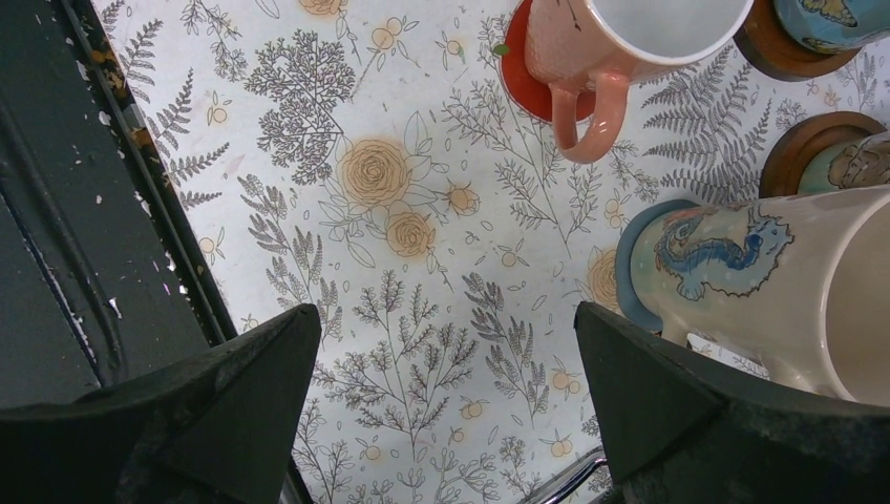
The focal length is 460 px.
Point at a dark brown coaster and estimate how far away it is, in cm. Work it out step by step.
Pixel: (832, 128)
Endpoints: (760, 184), (860, 113)
Size in the image = √((860 - 760)² + (184 - 113)²) = 123 px
Actual size ≈ 8.2 cm
Distance = focal length × actual size / size in the image = 460 × 8.2 / 123 = 30.7 cm
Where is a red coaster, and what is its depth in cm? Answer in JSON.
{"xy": [529, 91], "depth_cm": 27.8}
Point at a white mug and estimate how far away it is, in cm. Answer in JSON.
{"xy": [758, 273], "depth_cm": 19.0}
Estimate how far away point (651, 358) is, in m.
0.095
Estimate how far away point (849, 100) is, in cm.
31.9
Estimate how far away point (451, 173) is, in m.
0.276
